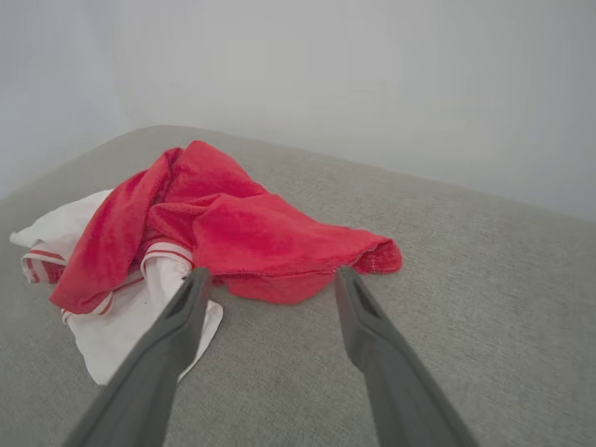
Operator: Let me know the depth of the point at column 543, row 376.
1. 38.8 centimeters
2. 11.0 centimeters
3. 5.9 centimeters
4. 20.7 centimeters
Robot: 4. 20.7 centimeters
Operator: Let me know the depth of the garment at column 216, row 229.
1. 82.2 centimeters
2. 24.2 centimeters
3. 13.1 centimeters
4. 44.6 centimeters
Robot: 2. 24.2 centimeters
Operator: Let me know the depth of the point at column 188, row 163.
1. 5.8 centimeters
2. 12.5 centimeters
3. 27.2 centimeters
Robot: 3. 27.2 centimeters
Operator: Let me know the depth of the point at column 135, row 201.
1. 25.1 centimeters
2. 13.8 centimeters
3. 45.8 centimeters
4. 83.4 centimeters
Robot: 1. 25.1 centimeters
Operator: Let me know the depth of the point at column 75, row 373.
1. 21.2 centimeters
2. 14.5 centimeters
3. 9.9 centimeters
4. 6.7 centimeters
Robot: 1. 21.2 centimeters
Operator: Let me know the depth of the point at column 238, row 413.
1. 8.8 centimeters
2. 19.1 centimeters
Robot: 2. 19.1 centimeters
